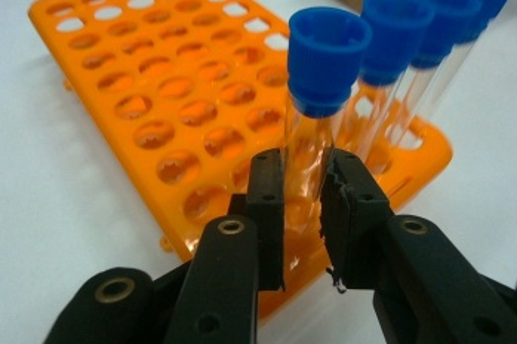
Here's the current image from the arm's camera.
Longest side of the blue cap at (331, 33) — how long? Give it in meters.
0.020 meters
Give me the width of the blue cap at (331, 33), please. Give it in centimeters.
1.3 centimeters
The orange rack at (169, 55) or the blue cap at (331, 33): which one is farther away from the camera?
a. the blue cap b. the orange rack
b
